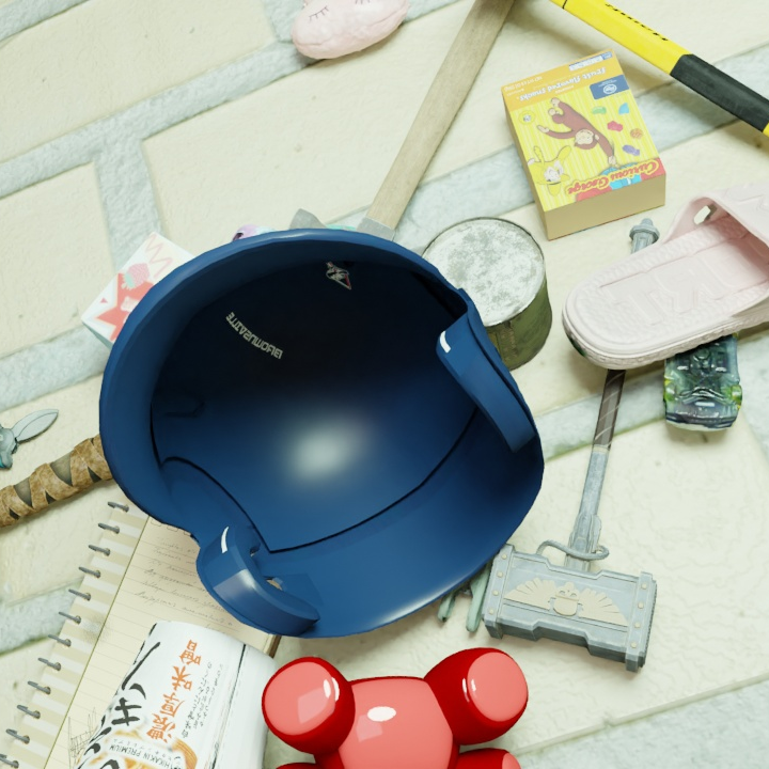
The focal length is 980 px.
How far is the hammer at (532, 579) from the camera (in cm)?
66.2
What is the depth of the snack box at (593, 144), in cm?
75.3
